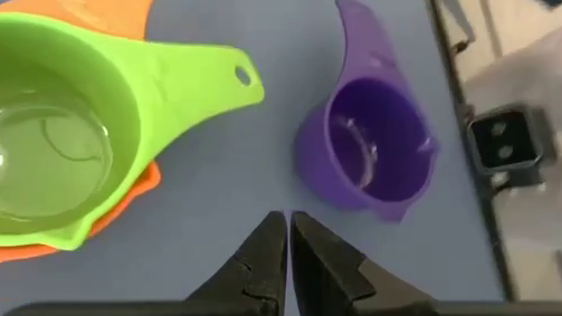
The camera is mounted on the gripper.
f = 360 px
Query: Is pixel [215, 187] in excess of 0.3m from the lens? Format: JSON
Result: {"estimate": false}
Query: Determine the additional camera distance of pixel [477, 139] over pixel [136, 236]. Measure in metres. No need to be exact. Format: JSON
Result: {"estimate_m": 0.12}
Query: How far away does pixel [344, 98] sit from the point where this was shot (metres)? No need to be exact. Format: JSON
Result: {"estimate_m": 0.22}
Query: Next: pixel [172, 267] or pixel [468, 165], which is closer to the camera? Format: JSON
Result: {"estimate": "pixel [172, 267]"}
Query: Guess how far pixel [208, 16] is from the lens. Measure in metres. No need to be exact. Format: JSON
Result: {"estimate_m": 0.21}
